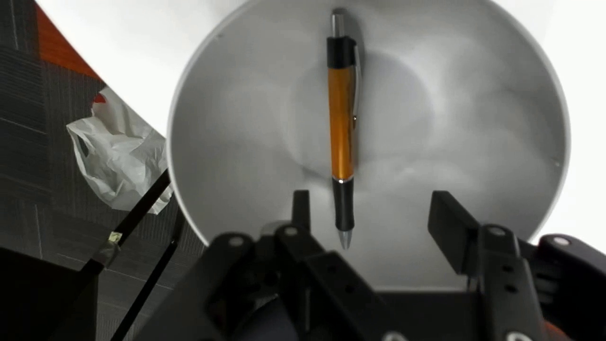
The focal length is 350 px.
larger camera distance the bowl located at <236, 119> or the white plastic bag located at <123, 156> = the white plastic bag
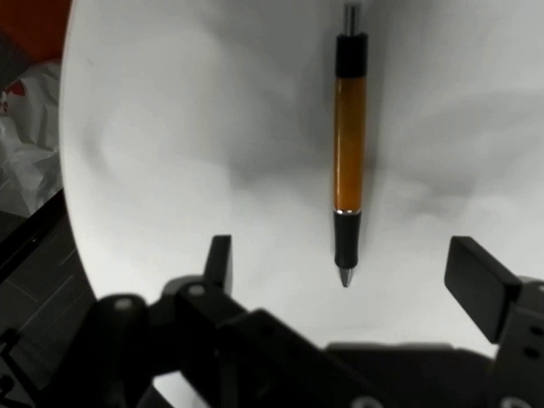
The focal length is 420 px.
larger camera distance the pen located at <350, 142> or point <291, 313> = point <291, 313>
